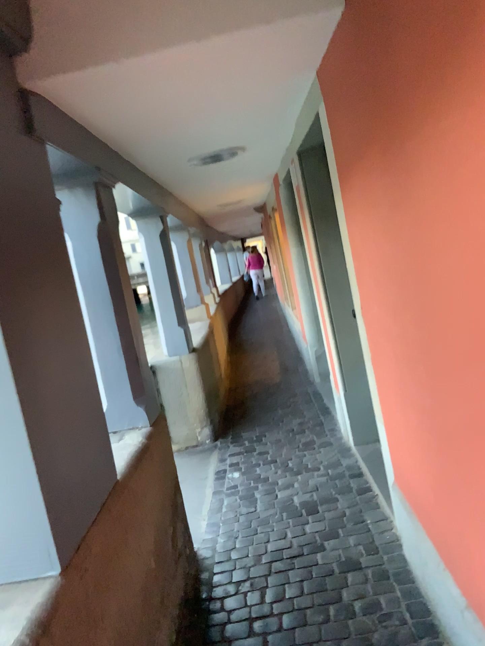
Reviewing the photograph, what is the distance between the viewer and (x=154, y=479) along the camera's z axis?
7.55 ft

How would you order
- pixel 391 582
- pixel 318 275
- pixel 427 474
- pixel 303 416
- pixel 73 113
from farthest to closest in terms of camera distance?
pixel 303 416, pixel 318 275, pixel 391 582, pixel 73 113, pixel 427 474

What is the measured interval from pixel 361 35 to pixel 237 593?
7.02ft

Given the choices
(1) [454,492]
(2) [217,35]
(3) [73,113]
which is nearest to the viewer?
(1) [454,492]

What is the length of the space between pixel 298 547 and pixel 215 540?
1.56 ft

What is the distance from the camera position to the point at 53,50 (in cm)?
159

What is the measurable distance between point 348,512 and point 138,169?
7.38 feet

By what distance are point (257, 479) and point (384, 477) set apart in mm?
831

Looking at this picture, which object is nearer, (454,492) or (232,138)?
(454,492)

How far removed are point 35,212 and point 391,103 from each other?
987 mm

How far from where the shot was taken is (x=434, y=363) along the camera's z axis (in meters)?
1.36

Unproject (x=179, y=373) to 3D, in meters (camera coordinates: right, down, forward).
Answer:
(-0.49, 0.45, 4.27)

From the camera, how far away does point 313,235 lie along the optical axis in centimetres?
356

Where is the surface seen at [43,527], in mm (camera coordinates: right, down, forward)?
(-484, 516, 1318)

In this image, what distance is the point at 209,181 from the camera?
4.36m

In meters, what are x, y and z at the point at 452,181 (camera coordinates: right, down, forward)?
(0.39, -0.25, 1.00)

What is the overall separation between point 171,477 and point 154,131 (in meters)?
1.63

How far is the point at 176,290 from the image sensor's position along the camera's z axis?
4.32 metres

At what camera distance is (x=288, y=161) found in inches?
154

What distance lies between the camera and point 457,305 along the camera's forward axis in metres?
1.11

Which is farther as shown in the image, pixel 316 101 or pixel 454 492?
pixel 316 101

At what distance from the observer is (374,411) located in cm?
327

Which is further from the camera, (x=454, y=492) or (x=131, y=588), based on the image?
(x=131, y=588)
